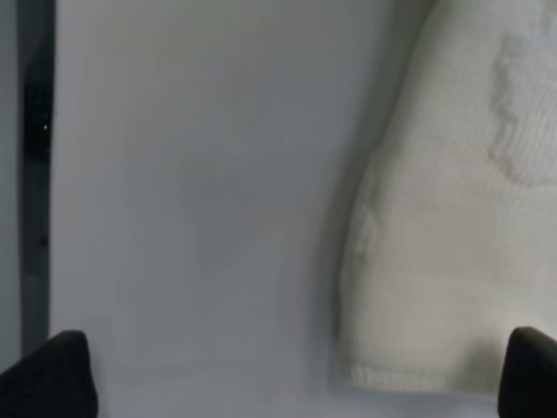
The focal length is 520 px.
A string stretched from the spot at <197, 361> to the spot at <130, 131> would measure 5.7 cm.
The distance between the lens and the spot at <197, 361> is 12.9 cm.
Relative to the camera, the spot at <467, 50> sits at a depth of 10.1 cm.
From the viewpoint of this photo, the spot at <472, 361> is 12.2 cm away.
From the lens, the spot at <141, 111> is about 11.2 cm away.
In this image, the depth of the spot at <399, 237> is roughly 11.3 cm.
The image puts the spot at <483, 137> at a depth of 10.6 cm.
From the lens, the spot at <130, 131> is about 11.3 cm away.
